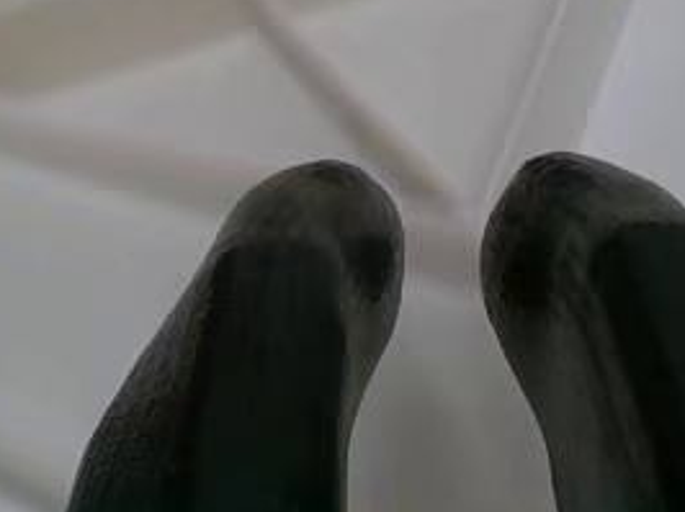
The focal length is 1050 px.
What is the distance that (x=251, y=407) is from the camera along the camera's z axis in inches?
2.56

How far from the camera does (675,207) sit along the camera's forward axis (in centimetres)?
8.2

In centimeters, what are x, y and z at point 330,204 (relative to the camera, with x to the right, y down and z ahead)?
(-0.1, -0.4, 8.8)

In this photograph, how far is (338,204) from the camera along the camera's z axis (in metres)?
0.089

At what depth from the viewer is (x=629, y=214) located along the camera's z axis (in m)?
0.079

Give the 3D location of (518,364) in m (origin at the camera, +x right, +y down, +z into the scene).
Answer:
(0.016, 0.010, 0.099)

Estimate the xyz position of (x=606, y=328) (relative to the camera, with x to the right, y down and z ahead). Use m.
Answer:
(0.018, 0.005, 0.072)

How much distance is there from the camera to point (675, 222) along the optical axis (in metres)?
0.078

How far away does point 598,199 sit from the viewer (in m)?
0.083

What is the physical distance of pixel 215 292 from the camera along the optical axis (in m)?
0.074

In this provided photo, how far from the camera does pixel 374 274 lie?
89mm

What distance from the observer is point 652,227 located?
0.077 m
